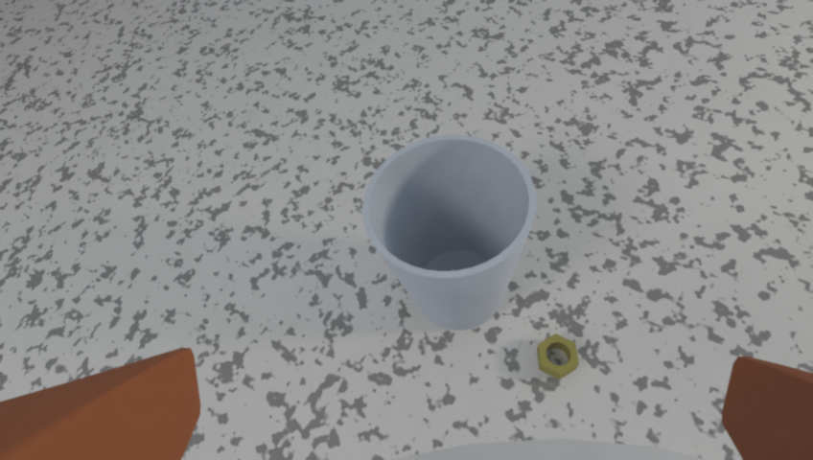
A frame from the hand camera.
Q1. Measure the gap from the fingertips to the nut.
A1. About 0.178 metres.

Q2. Gripper needs to go left or right to reach the surface at column 499, row 75?
A2. Right.

Q3. Horizontal alignment with the surface at column 714, row 354 requires moving which way, left or right?
A3. Right.

Q4. Find the left/right offset of the surface at column 700, row 323 relative to the tips of the gripper.
A4. Right: 0.145 metres.

